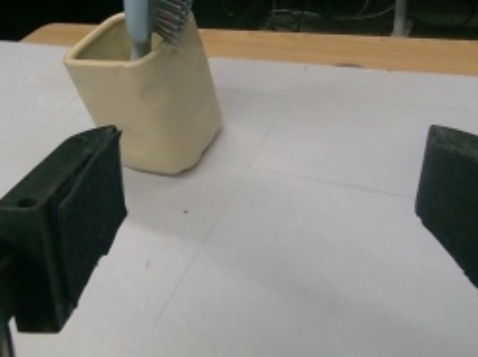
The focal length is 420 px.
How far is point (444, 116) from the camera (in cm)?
33.0
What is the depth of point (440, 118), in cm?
32.8
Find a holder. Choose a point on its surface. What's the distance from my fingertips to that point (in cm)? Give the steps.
Where the fingertips would meet: at (270, 164), depth ≈ 11.2 cm
Holder: at (148, 95), depth ≈ 28.2 cm
Forward = object depth - fingertip depth = 28.2 - 11.2 = 17.0 cm
Right of the fingertips ≈ -6.8 cm
Down from the fingertips ≈ -3.7 cm
Distance = √(forward² + right² + down²) = √(17.0² + (-6.8)² + (-3.7)²) = 18.7 cm
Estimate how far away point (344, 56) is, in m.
0.459
